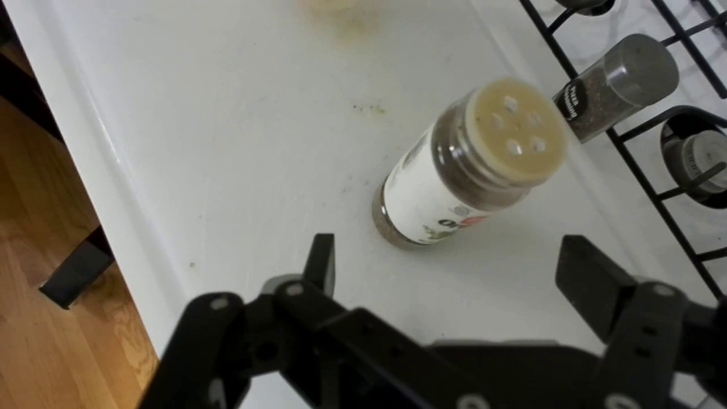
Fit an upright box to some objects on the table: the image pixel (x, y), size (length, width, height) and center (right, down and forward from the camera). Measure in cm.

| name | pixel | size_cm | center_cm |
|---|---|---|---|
| spice jar | [499, 142] | [4.2, 4.0, 10.7] | [3.7, -0.8, 19.0] |

